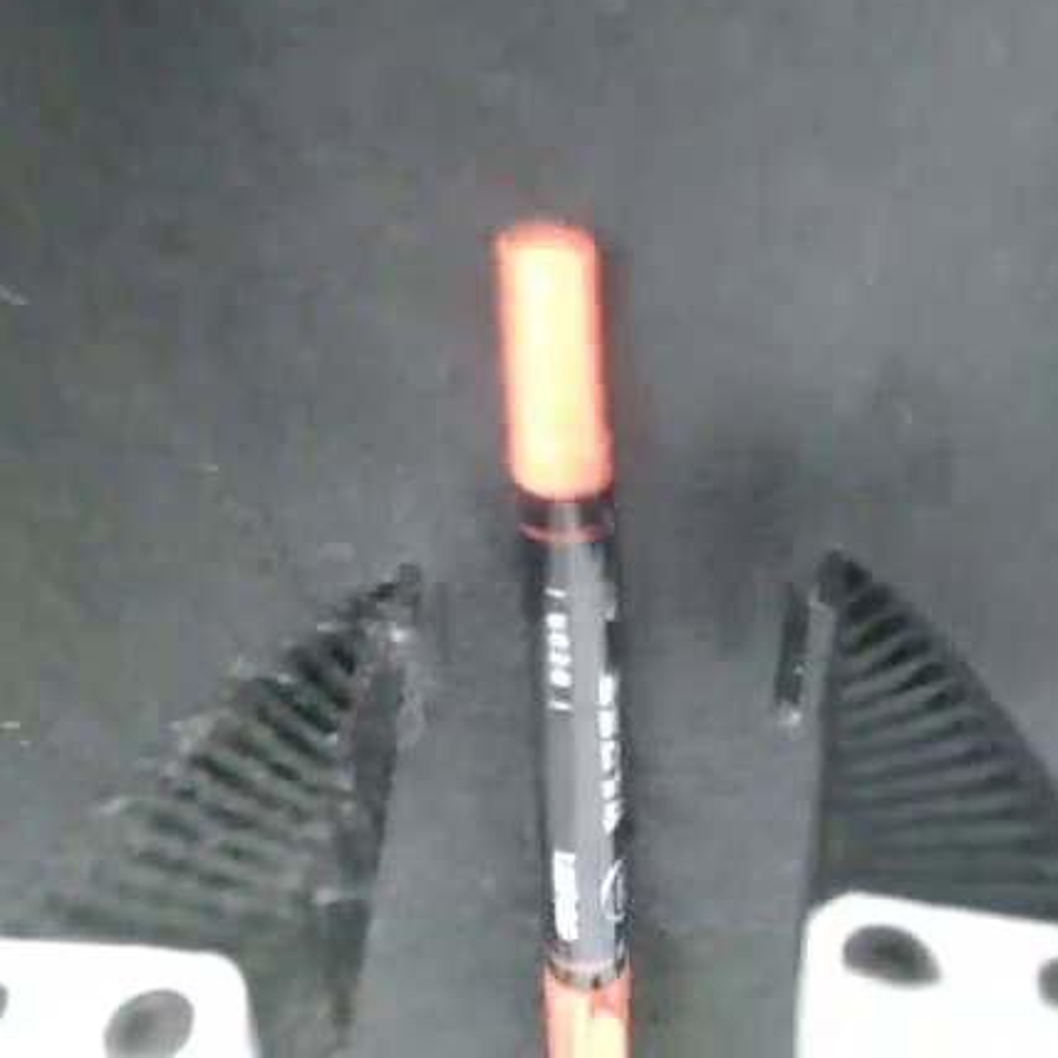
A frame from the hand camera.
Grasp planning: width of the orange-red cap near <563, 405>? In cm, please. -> 1.1 cm
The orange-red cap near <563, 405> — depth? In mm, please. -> 118 mm
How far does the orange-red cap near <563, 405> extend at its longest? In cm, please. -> 3.0 cm
